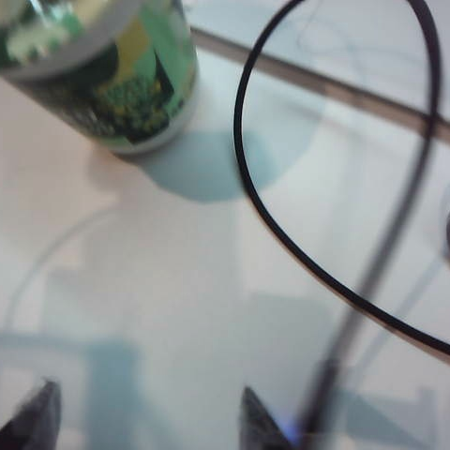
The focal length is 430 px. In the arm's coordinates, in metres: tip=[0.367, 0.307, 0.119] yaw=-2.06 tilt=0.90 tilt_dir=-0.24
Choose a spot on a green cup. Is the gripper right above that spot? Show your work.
Green cup: pixel (117, 84)
Spot straight below the gripper: (227, 378)
Offset right in the picture ~ -0.021 m
Offset up in the picture ~ 0.093 m
Picture right, in the arm's axes = (cos(yaw), sin(yaw)) = (cos(-2.06), sin(-2.06)) = (-0.470, -0.883)
Picture up, in the arm's axes = (-sin(yaw), cos(yaw)) = (0.883, -0.470)
Move = offset right * picture right + offset up * picture up = -0.021 * (-0.470, -0.883) + 0.093 * (0.883, -0.470) = (0.092, -0.025) m
Target = tip + move = (0.367, 0.307) + (0.092, -0.025) = (0.459, 0.282) m
Distance to move = sqrt(0.092**2 + (-0.025)**2) = 0.095 m
Lined up (within 0.02 m)? 0.095 >= 0.02, so no
